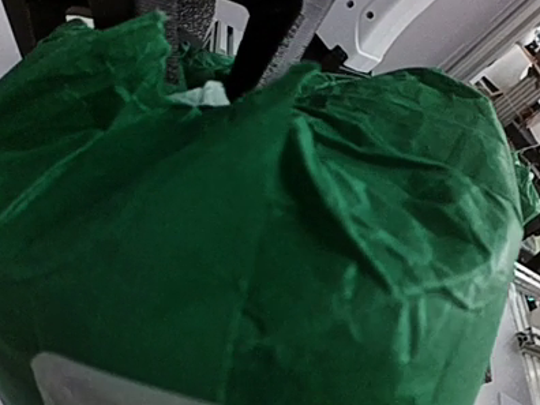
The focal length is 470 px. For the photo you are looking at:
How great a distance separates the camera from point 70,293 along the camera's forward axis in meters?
0.05

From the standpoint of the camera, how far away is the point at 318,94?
7.4cm

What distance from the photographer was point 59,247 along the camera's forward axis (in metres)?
0.06

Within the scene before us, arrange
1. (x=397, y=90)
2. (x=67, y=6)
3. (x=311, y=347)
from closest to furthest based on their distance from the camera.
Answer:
(x=311, y=347) < (x=397, y=90) < (x=67, y=6)

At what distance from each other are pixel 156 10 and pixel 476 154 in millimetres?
59

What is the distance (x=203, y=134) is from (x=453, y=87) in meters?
0.05

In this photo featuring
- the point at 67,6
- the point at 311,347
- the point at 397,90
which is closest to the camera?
the point at 311,347

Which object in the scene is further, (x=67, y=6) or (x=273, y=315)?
(x=67, y=6)

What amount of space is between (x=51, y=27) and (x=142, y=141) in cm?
6.9

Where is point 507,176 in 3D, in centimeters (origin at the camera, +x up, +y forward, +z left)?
(0.5, 6.9, -3.8)

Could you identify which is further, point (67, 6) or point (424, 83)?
point (67, 6)

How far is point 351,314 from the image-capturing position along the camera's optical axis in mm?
54

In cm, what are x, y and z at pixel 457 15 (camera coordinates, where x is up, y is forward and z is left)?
(24.8, 54.9, -24.7)

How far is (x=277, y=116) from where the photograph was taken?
0.203ft

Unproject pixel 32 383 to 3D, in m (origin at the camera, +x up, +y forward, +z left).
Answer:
(-0.026, 0.057, 0.034)

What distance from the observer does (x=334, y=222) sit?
5.7 cm

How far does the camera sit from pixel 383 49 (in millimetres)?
341

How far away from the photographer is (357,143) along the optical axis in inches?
2.66

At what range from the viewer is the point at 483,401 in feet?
1.55

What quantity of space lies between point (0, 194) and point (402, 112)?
0.208 feet

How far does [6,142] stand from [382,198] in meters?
0.06

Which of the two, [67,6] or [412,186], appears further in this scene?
[67,6]

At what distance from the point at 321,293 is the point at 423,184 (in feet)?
0.08
